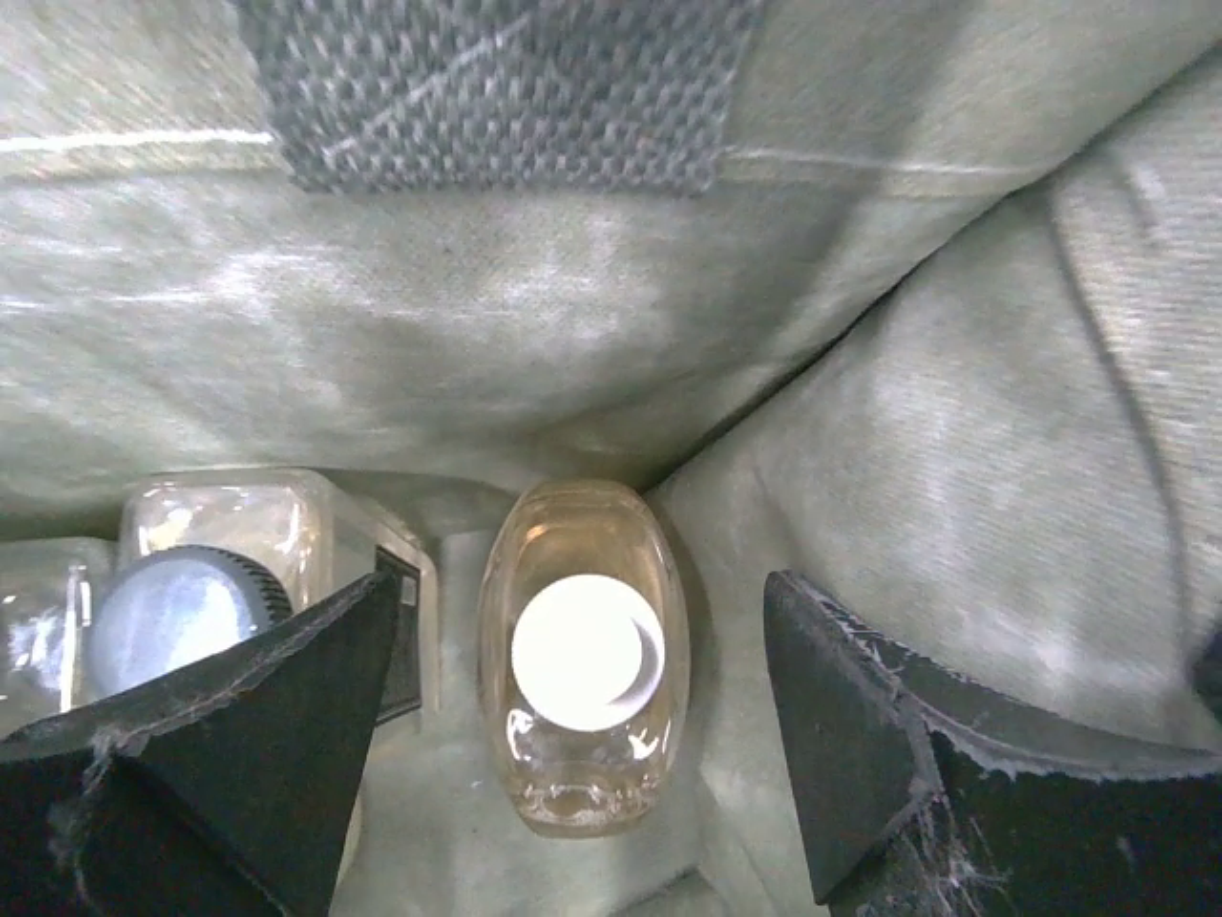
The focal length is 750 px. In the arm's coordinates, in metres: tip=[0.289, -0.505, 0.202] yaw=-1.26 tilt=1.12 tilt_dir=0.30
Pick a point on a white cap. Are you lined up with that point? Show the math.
White cap: at (583, 661)
Going straight down, the gripper lands at: (579, 591)
Error right in the image ≈ 0.001 m
Error up in the image ≈ -0.014 m
Image right, in the arm's axes = (cos(yaw), sin(yaw)) = (cos(-1.26), sin(-1.26)) = (0.306, -0.952)
Image up, in the arm's axes = (-sin(yaw), cos(yaw)) = (0.952, 0.306)
Move = error right · image right + error up · image up = 0.001 · (0.306, -0.952) + (-0.014) · (0.952, 0.306) = (-0.013, -0.005) m
New position = tip + move = (0.289, -0.505) + (-0.013, -0.005) = (0.276, -0.510) m
Length of the move = √((-0.013)² + (-0.005)²) = 0.014 m
Lined up (within 0.02 m)? 0.014 < 0.02, so yes
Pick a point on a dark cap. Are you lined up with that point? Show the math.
Dark cap: at (210, 574)
Going straight down, the gripper lands at: (579, 591)
Error right in the image ≈ -0.072 m
Error up in the image ≈ 0.002 m
Image right, in the arm's axes = (cos(yaw), sin(yaw)) = (cos(-1.26), sin(-1.26)) = (0.306, -0.952)
Image up, in the arm's axes = (-sin(yaw), cos(yaw)) = (0.952, 0.306)
Move = error right · image right + error up · image up = -0.072 · (0.306, -0.952) + 0.002 · (0.952, 0.306) = (-0.020, 0.069) m
New position = tip + move = (0.289, -0.505) + (-0.020, 0.069) = (0.269, -0.436) m
Length of the move = √((-0.020)² + 0.069²) = 0.072 m
Lined up (within 0.02 m)? 0.072 ≥ 0.02, so no
